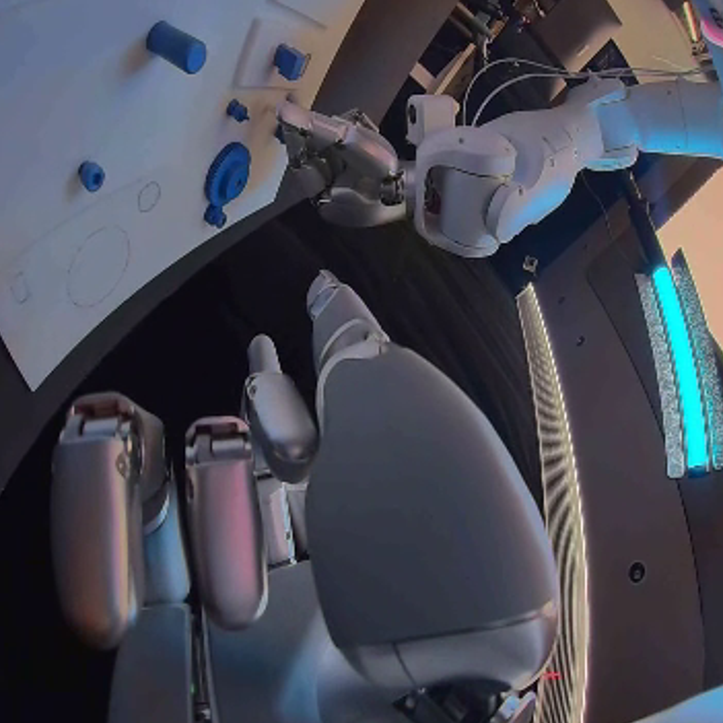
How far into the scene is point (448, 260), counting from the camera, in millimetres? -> ~1868 mm.
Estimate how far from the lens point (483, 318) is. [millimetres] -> ~1807 mm.
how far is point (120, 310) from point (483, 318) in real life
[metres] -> ~1.930 m.
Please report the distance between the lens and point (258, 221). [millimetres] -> ~431 mm.
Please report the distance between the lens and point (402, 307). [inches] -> ~49.7 in.
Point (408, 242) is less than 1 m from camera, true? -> No.
